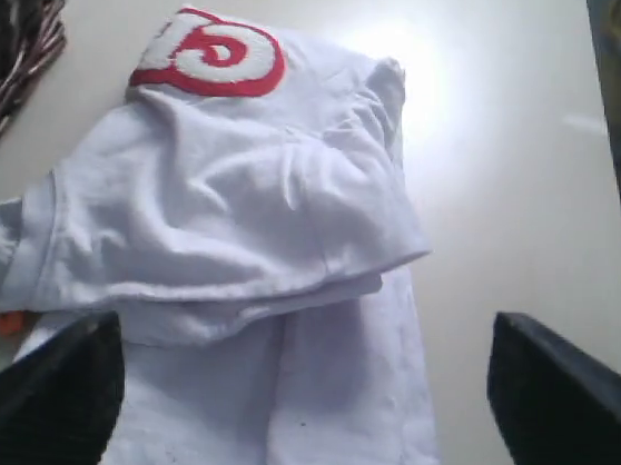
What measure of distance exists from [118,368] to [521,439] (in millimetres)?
82

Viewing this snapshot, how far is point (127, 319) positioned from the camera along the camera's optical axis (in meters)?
0.262

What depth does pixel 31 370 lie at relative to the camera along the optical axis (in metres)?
0.090

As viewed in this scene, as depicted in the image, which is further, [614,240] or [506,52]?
[506,52]

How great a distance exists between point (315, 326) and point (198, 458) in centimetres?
8.0

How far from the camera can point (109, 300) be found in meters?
0.258

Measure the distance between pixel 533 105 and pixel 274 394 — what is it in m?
0.336

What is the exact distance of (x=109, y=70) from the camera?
15.87 inches

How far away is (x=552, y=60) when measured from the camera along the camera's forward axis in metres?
0.504

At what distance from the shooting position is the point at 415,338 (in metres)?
0.296

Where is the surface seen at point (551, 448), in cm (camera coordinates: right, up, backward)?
(4.1, -3.7, -9.7)

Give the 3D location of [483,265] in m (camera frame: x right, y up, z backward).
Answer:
(0.110, -0.021, -0.353)

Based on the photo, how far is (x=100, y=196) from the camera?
0.276 metres

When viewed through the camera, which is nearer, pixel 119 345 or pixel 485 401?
pixel 119 345

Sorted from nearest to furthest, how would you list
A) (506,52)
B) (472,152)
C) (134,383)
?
(134,383)
(472,152)
(506,52)

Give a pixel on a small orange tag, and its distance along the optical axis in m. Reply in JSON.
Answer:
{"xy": [9, 322], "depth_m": 0.271}

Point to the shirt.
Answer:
(238, 207)

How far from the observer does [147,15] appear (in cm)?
45.1

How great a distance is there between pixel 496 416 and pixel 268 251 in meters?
0.159
